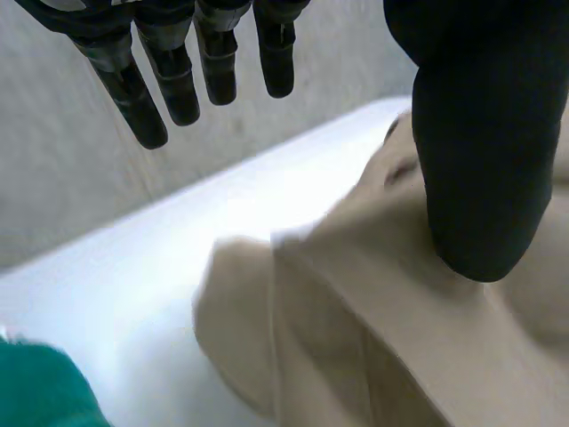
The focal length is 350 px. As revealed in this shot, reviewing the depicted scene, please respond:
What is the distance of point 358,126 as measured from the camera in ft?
2.53

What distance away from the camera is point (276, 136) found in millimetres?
781

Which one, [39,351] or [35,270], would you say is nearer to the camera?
[39,351]

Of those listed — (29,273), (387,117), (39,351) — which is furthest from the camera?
(387,117)

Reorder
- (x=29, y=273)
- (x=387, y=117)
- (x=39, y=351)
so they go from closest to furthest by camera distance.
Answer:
(x=39, y=351) → (x=29, y=273) → (x=387, y=117)

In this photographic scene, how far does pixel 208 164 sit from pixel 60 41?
0.30 m

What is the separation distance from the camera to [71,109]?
54.0cm

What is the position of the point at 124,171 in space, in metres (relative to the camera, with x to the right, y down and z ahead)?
(-0.281, -0.079, 0.606)

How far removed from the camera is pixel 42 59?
0.50m

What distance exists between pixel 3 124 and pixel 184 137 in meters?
0.27

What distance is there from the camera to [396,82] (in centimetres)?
98.4

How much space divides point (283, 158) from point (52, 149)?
0.39 m

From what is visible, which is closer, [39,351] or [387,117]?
[39,351]

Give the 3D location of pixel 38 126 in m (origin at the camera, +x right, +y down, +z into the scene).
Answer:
(-0.371, -0.135, 0.520)

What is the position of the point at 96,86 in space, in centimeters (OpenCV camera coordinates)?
(-30.1, -20.7, 55.2)

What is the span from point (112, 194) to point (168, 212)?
0.343 feet

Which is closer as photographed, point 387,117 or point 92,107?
point 92,107

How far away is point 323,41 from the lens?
0.80 meters

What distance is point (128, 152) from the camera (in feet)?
1.98

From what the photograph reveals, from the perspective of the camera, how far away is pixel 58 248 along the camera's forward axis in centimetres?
56.6

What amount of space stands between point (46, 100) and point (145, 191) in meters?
0.20

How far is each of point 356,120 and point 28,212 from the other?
0.67m

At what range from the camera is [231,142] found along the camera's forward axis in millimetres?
718
